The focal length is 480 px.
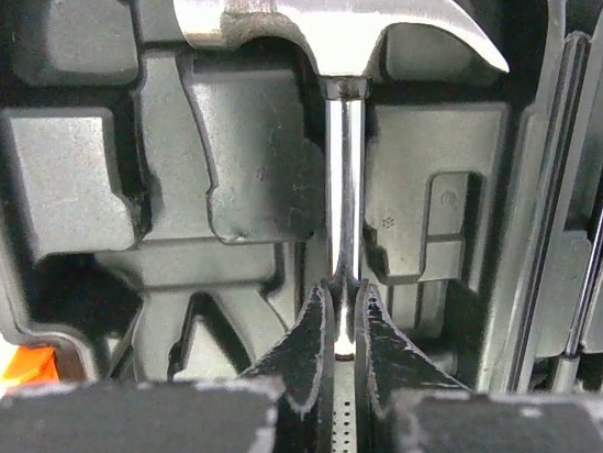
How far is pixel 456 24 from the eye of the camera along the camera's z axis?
10.6 cm

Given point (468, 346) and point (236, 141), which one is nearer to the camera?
point (236, 141)

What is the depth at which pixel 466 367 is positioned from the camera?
16.3cm

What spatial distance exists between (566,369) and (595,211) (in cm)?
6.3

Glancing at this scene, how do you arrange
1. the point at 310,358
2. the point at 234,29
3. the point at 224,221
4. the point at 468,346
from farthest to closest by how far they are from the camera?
the point at 468,346 > the point at 224,221 > the point at 234,29 > the point at 310,358

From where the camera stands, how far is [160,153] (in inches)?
5.49

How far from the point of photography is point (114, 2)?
12.9 cm

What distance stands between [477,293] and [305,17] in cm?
9.7

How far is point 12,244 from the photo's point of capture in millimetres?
127

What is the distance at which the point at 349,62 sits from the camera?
0.111 m

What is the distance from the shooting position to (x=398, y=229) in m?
0.138

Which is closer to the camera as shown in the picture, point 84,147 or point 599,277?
point 84,147

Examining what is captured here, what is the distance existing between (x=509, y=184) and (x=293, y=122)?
62 millimetres

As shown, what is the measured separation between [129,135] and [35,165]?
2.3 cm

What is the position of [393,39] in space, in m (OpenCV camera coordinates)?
(0.027, -0.054, 0.136)

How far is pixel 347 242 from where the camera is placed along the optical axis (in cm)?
13.1

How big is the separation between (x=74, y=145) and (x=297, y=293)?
7.9 centimetres

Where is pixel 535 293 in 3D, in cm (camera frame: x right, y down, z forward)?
(7.5, 2.1, 14.5)

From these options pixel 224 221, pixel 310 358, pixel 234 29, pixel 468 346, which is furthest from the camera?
pixel 468 346

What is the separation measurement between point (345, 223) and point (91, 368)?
0.084 meters

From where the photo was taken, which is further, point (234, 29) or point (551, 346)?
point (551, 346)

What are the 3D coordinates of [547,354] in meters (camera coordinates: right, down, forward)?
(0.090, 0.047, 0.164)

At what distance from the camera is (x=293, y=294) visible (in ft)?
0.535
